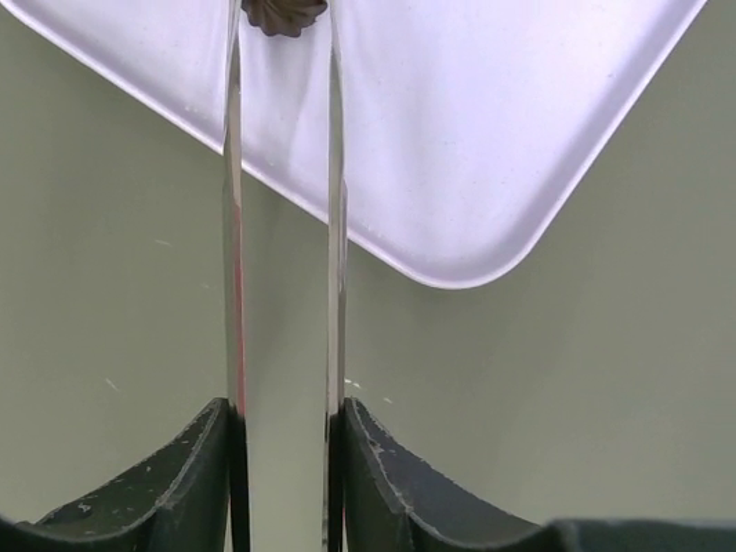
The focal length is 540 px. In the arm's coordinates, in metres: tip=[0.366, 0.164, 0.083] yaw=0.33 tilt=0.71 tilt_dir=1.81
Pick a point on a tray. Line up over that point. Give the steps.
Tray: pixel (483, 104)
Spot straight below the gripper: (276, 358)
Gap right in the picture ≈ 0.076 m
Gap up in the picture ≈ 0.096 m
Picture right, in the arm's axes = (cos(yaw), sin(yaw)) = (cos(0.33), sin(0.33)) = (0.946, 0.324)
Picture up, in the arm's axes = (-sin(yaw), cos(yaw)) = (-0.324, 0.946)
Move = gap right · picture right + gap up · picture up = 0.076 · (0.946, 0.324) + 0.096 · (-0.324, 0.946) = (0.041, 0.115) m
New position = tip + move = (0.366, 0.164) + (0.041, 0.115) = (0.407, 0.279) m
Distance to move = √(0.041² + 0.115²) = 0.122 m
Lined up before moving (within 0.02 m)? 0.122 ≥ 0.02, so no
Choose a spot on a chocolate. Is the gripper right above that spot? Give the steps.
Chocolate: pixel (278, 24)
Spot straight below the gripper: (276, 358)
Gap right in the picture ≈ 0.000 m
Gap up in the picture ≈ 0.118 m
Picture right, in the arm's axes = (cos(yaw), sin(yaw)) = (cos(0.33), sin(0.33)) = (0.946, 0.324)
Picture up, in the arm's axes = (-sin(yaw), cos(yaw)) = (-0.324, 0.946)
Move = gap right · picture right + gap up · picture up = 0.000 · (0.946, 0.324) + 0.118 · (-0.324, 0.946) = (-0.038, 0.112) m
New position = tip + move = (0.366, 0.164) + (-0.038, 0.112) = (0.328, 0.276) m
Distance to move = √((-0.038)² + 0.112²) = 0.118 m
Lined up (within 0.02 m)? 0.118 ≥ 0.02, so no
